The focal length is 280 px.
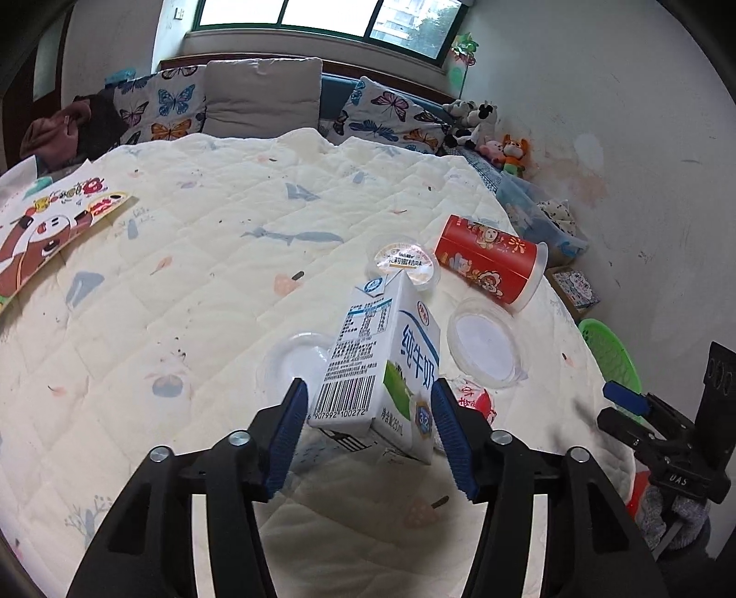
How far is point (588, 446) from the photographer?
22.0cm

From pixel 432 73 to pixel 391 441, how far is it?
2.552 meters

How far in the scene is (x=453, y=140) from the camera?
1388mm

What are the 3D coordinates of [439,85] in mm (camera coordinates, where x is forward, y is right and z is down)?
(1697, 587, -1850)

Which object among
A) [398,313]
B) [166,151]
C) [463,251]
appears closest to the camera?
[398,313]

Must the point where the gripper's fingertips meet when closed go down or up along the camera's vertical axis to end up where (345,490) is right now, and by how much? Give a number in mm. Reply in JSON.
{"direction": "down", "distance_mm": 76}

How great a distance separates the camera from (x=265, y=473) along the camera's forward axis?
0.068 metres

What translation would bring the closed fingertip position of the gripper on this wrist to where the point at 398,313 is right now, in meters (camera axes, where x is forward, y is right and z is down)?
(0.022, 0.017, -0.035)

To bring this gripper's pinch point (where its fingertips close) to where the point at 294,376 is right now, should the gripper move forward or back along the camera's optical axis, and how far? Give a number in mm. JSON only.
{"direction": "forward", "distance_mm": 60}

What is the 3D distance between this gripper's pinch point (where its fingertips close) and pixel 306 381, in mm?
75

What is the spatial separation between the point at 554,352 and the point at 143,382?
417mm

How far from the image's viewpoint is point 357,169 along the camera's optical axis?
0.416 metres

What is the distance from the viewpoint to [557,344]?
12.07 inches

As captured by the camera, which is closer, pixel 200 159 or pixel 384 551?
pixel 384 551

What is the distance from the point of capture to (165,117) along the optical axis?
859 mm

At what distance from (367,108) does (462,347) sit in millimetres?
1455

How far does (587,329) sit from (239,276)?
61.8cm

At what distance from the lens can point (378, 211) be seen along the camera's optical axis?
0.353 meters

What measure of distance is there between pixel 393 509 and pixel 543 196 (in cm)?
143.5

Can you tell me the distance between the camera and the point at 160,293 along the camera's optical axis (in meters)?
0.194

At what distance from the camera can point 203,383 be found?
16.6 cm

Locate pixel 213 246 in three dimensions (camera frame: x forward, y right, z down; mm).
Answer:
(239, -148, -64)

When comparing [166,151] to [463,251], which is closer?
[463,251]

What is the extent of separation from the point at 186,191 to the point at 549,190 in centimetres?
146.4

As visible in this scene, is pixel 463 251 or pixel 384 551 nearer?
pixel 384 551

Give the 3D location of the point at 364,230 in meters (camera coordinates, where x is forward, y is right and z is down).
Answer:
(0.318, -0.003, -0.096)

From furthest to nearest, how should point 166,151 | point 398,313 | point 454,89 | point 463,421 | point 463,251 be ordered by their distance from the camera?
1. point 454,89
2. point 166,151
3. point 463,251
4. point 398,313
5. point 463,421
